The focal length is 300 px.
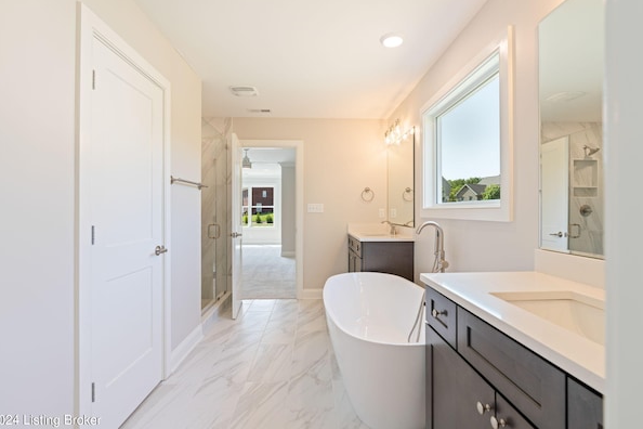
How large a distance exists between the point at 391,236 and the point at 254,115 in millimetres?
2220

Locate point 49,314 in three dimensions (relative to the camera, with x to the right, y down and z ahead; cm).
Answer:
(-103, 38, 116)

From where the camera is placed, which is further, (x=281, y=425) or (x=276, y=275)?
(x=276, y=275)

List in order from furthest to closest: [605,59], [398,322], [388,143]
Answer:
1. [388,143]
2. [398,322]
3. [605,59]

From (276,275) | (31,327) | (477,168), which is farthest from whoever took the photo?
(276,275)

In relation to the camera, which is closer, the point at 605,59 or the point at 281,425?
the point at 605,59

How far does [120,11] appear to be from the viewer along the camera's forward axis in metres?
1.58

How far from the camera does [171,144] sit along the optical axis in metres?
2.14

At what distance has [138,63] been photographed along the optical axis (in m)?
1.72

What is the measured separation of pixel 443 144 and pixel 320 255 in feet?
6.68

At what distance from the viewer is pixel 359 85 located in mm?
2809

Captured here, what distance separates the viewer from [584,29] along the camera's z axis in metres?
1.07

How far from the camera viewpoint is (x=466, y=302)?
3.18 ft

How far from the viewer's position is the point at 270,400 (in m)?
1.84

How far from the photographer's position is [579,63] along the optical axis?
3.60 ft

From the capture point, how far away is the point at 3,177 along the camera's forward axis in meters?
0.98

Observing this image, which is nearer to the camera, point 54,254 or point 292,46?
point 54,254

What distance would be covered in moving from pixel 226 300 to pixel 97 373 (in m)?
2.26

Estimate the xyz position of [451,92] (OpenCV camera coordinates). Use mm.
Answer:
(916, -854, 2082)

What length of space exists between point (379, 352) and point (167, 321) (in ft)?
4.78

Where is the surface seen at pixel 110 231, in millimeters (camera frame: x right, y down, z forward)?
(-1053, 83, 1525)

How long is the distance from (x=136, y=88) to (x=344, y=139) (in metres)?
2.55

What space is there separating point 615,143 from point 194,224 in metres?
2.70
